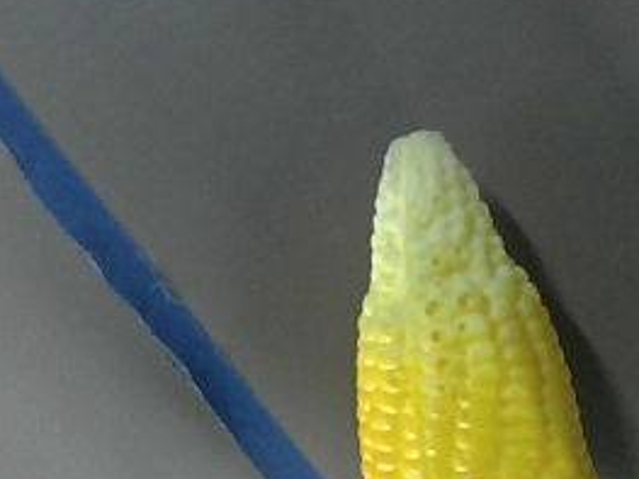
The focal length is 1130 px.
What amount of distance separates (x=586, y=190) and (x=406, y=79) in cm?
4.5

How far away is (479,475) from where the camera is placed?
7.95 inches

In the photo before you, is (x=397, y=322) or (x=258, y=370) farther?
(x=258, y=370)

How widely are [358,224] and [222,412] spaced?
0.05m

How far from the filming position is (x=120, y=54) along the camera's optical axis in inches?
9.82

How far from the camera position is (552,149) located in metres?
0.24

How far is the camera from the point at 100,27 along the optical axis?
250 mm

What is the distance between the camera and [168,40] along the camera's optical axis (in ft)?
0.81

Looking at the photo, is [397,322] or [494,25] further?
[494,25]

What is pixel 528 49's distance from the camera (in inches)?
9.42

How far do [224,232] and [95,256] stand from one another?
2.8 centimetres

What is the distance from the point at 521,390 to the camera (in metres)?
0.20

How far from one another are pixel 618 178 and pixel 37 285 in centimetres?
12.6

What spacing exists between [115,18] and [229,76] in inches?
1.03

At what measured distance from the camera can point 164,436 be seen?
0.25m

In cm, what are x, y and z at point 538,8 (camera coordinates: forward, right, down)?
(23.9, 4.6, -4.8)

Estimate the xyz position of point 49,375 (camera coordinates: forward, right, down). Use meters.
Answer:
(0.253, -0.058, 0.030)

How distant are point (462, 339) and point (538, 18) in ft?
0.25

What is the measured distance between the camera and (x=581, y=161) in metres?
0.24

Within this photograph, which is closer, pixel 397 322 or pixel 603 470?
pixel 397 322

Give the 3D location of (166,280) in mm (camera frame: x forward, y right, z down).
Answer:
(250, -32, 9)
